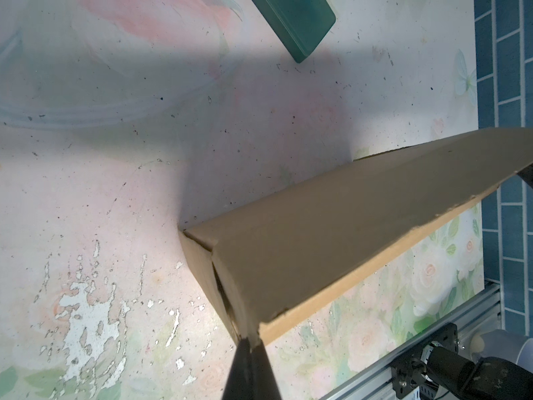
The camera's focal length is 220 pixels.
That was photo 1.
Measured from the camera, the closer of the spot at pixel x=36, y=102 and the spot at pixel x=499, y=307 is the spot at pixel x=36, y=102.
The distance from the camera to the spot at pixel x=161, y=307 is 0.24 m.
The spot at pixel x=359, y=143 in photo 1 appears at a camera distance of 0.39 m.
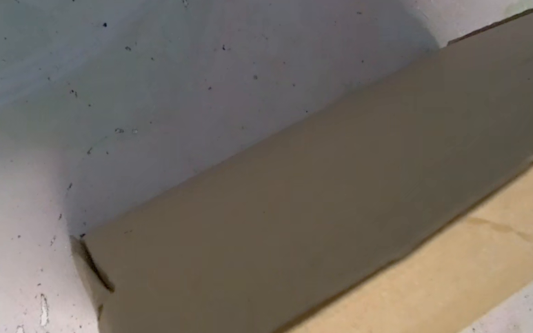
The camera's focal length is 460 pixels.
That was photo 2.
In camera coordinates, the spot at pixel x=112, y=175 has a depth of 0.26 m.
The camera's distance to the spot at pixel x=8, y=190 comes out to 0.24 m.
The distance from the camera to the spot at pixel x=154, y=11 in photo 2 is 0.29 m.
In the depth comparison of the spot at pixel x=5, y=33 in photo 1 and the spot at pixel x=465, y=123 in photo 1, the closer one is the spot at pixel x=5, y=33 in photo 1.
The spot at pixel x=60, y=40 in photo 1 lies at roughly 0.21 m from the camera.
